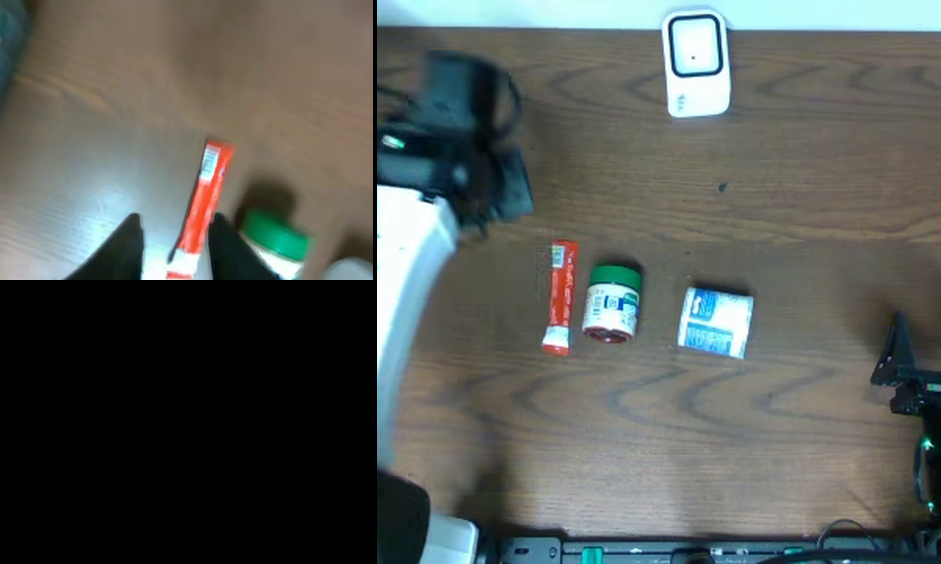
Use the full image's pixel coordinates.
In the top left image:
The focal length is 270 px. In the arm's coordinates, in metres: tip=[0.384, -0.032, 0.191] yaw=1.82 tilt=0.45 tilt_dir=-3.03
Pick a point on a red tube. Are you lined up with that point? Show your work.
Red tube: at (201, 199)
Going straight down, the gripper lands at: (161, 159)
Error right in the image ≈ 0.044 m
Error up in the image ≈ -0.044 m
Image right, in the arm's axes = (cos(yaw), sin(yaw)) = (cos(1.82), sin(1.82)) = (-0.247, 0.969)
Image up, in the arm's axes = (-sin(yaw), cos(yaw)) = (-0.969, -0.247)
Move = error right * image right + error up * image up = 0.044 * (-0.247, 0.969) + (-0.044) * (-0.969, -0.247) = (0.032, 0.054) m
Goal = tip + move = (0.384, -0.032) + (0.032, 0.054) = (0.416, 0.022) m
Length of the move = sqrt(0.032^2 + 0.054^2) = 0.063 m
Lined up (within 0.02 m)? 0.063 >= 0.02, so no
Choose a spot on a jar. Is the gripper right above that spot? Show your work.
Jar: at (275, 238)
Going straight down, the gripper lands at: (161, 159)
Error right in the image ≈ 0.104 m
Error up in the image ≈ -0.066 m
Image right, in the arm's axes = (cos(yaw), sin(yaw)) = (cos(1.82), sin(1.82)) = (-0.247, 0.969)
Image up, in the arm's axes = (-sin(yaw), cos(yaw)) = (-0.969, -0.247)
Move = error right * image right + error up * image up = 0.104 * (-0.247, 0.969) + (-0.066) * (-0.969, -0.247) = (0.038, 0.117) m
Goal = tip + move = (0.384, -0.032) + (0.038, 0.117) = (0.422, 0.085) m
Length of the move = sqrt(0.038^2 + 0.117^2) = 0.123 m
Lined up (within 0.02 m)? 0.123 >= 0.02, so no
